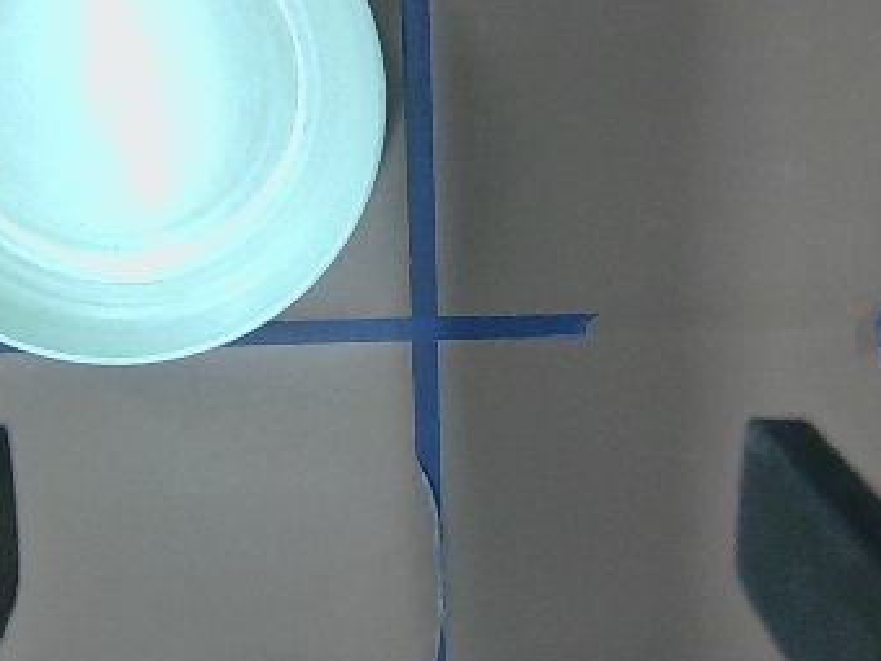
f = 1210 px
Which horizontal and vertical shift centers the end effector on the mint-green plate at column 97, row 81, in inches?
3.3 to the left; 0.4 up

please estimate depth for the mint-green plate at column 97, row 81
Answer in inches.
16.7

